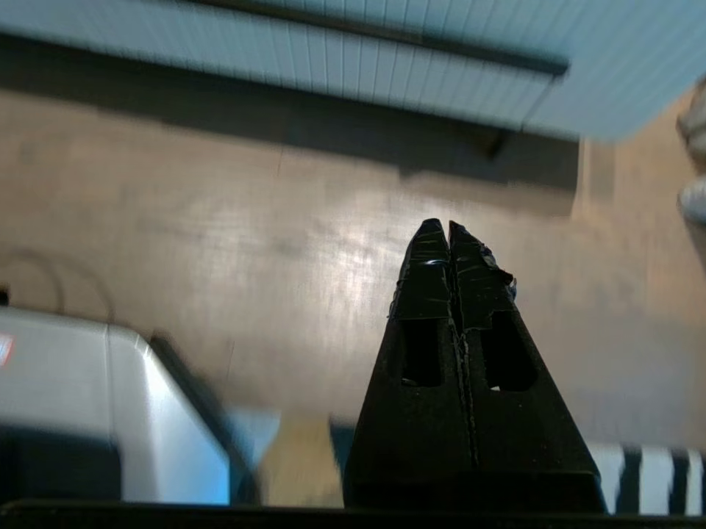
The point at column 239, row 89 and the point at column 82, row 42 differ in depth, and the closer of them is the point at column 82, row 42.
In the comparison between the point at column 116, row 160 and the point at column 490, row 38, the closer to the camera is the point at column 490, row 38.
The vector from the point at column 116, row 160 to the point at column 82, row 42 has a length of 16.8 centimetres.
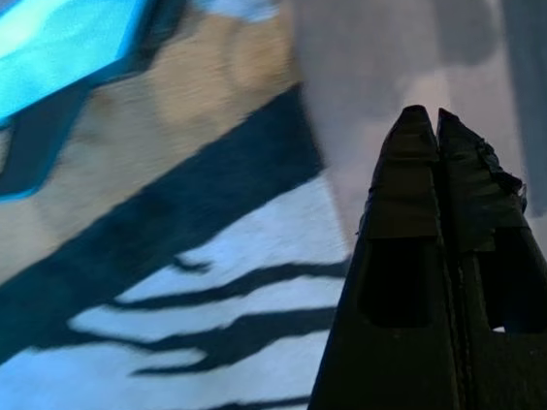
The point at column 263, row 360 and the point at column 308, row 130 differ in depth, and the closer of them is the point at column 308, row 130.
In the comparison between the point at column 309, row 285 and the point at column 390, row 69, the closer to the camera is the point at column 390, row 69.
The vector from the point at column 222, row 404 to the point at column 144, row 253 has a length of 21.5 centimetres.
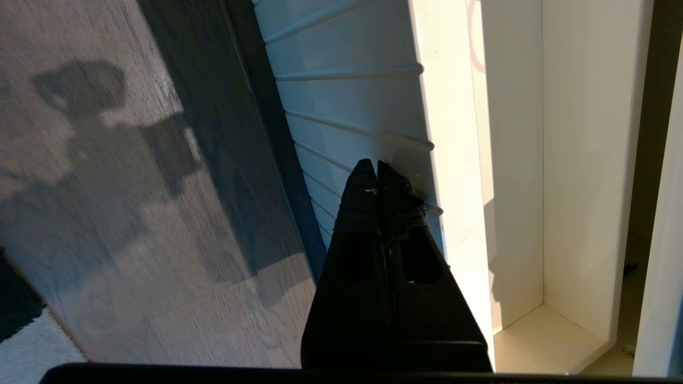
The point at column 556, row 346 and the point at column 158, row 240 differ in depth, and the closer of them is the point at column 556, row 346.
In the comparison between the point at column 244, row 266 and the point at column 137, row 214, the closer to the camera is the point at column 137, row 214.
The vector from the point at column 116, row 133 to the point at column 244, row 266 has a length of 25.1 centimetres.
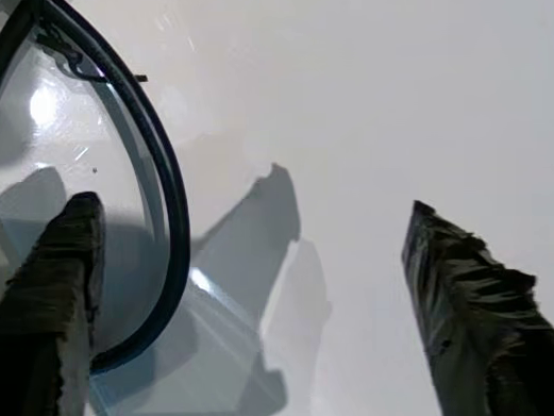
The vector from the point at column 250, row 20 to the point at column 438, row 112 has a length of 5.8 centimetres.
